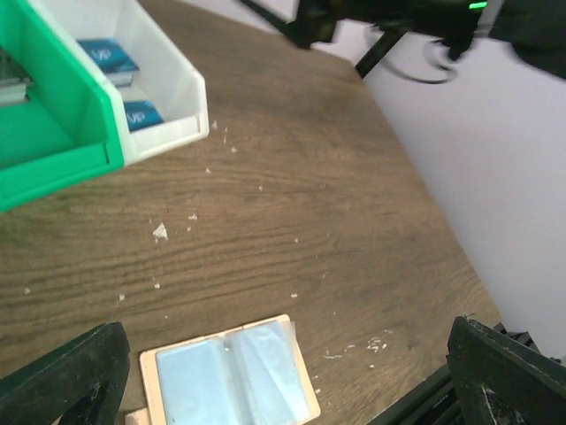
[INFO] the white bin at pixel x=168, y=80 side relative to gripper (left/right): left
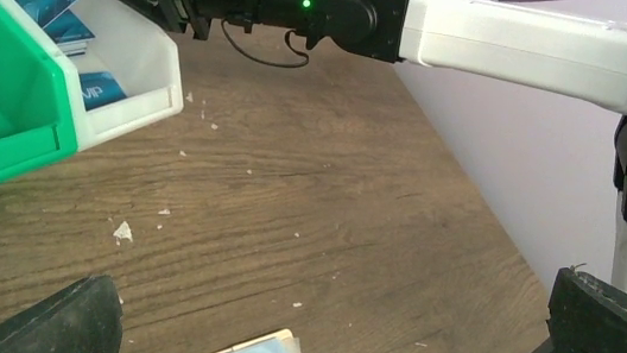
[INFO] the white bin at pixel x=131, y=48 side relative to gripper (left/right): left
